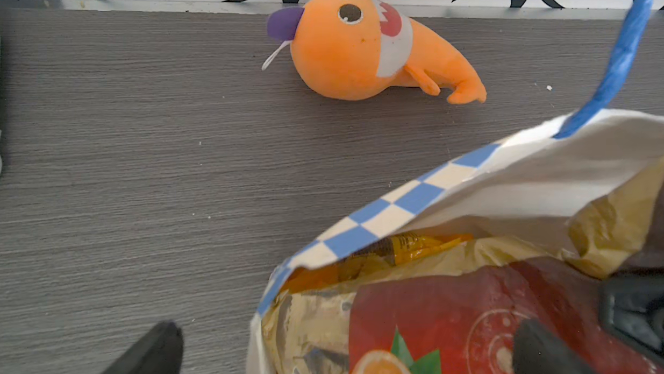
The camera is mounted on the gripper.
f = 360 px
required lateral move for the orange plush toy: right
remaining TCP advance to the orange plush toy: 27 cm
